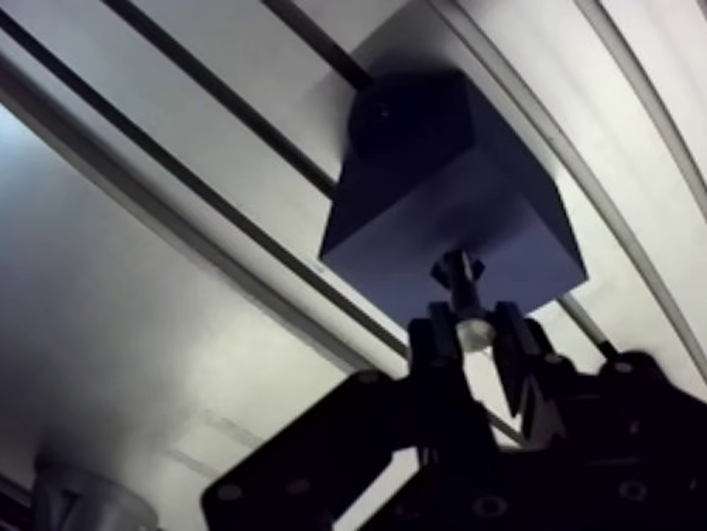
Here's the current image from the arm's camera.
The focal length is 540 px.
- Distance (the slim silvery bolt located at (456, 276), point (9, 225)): 26.8cm
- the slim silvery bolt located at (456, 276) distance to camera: 18.5cm
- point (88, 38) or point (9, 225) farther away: point (9, 225)
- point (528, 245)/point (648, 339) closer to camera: point (528, 245)
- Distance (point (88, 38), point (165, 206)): 10.2cm
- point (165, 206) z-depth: 28.3cm
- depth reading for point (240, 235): 29.0cm
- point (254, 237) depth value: 29.1cm
